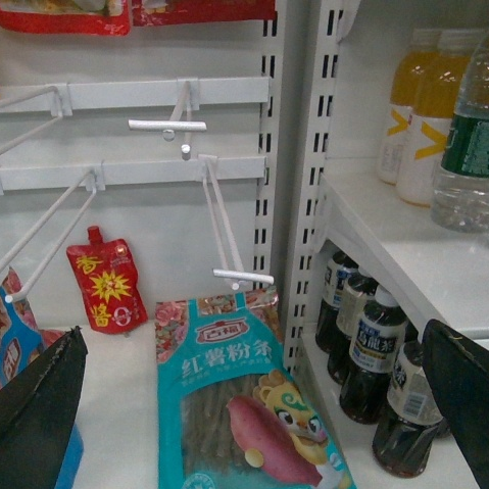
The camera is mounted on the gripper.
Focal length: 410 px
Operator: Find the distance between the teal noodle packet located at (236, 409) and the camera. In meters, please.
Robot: It's roughly 0.466 meters from the lens.
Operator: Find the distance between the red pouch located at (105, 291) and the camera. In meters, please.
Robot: It's roughly 0.627 meters from the lens.
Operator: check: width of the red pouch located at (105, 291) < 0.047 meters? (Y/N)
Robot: N.
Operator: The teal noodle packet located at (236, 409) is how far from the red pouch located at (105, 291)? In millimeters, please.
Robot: Straight line: 278 millimeters.
